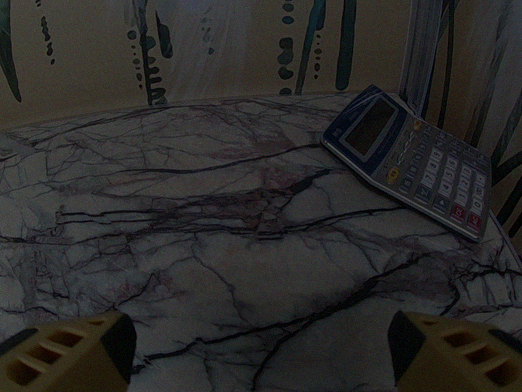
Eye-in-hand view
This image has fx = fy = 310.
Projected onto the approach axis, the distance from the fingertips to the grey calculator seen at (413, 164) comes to 7 inches.
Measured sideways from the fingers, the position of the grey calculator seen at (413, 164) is 5 inches right.
